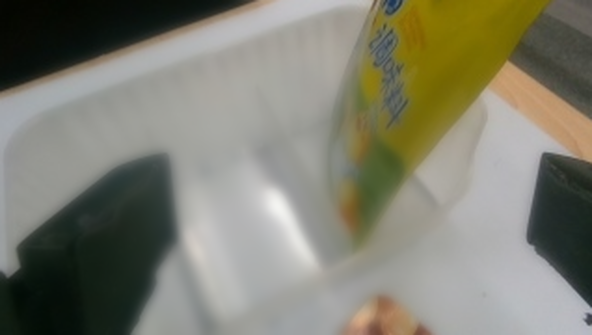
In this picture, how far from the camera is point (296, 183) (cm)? 29 centimeters
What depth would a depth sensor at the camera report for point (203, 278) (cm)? 26 centimeters
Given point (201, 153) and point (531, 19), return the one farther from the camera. point (201, 153)
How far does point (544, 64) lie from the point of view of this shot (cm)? 127 centimeters
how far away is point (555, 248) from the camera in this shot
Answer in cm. 8 centimeters
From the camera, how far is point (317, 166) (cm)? 31 centimeters
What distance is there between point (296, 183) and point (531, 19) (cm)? 20 centimeters
